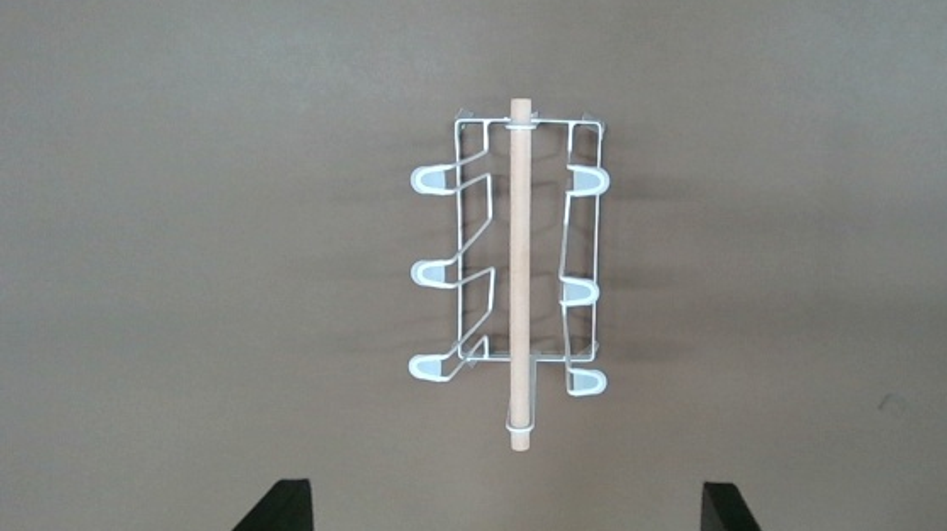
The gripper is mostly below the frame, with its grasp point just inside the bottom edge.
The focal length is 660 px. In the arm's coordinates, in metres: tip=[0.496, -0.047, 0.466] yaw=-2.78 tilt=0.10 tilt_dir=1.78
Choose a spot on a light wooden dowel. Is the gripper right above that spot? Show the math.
Light wooden dowel: pixel (521, 106)
Going straight down, the gripper lands at: (544, 248)
Offset right in the image: about -0.007 m
Offset up in the image: about 0.119 m
Image right, in the arm's axes = (cos(yaw), sin(yaw)) = (cos(-2.78), sin(-2.78)) = (-0.935, -0.354)
Image up, in the arm's axes = (-sin(yaw), cos(yaw)) = (0.354, -0.935)
Move = offset right * image right + offset up * image up = -0.007 * (-0.935, -0.354) + 0.119 * (0.354, -0.935) = (0.049, -0.109) m
Goal = tip + move = (0.496, -0.047) + (0.049, -0.109) = (0.545, -0.156) m
Distance to move = sqrt(0.049^2 + (-0.109)^2) = 0.120 m
Lined up (within 0.02 m)? 0.120 >= 0.02, so no
